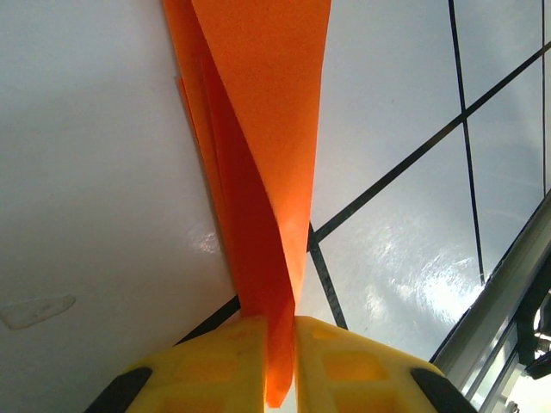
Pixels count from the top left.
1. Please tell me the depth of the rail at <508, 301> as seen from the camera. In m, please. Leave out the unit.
0.223
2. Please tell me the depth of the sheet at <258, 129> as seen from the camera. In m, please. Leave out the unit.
0.078
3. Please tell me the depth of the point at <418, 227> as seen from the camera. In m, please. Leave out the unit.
0.140
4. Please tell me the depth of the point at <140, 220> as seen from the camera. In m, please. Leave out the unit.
0.071
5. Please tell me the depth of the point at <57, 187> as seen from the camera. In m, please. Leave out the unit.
0.061
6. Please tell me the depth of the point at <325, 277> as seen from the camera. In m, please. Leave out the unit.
0.109
